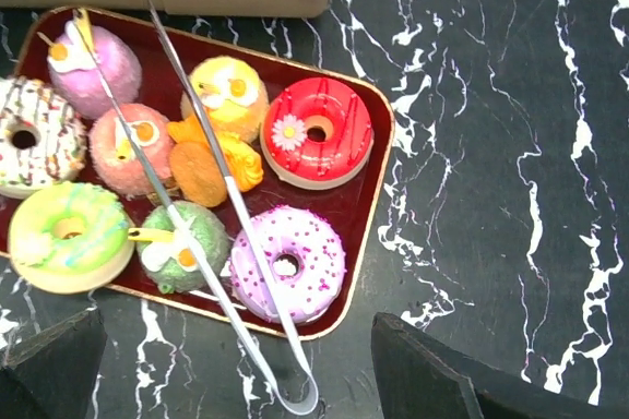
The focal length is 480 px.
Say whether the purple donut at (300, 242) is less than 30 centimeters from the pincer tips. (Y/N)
Y
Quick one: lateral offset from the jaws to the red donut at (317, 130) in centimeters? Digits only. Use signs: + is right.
+4.6
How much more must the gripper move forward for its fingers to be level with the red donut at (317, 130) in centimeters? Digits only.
16.7
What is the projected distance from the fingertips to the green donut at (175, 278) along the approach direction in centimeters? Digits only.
9.0
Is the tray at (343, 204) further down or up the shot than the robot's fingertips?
up
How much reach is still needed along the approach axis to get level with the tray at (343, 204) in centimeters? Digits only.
14.3
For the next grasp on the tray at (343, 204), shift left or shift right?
right
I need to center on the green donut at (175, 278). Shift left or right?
left
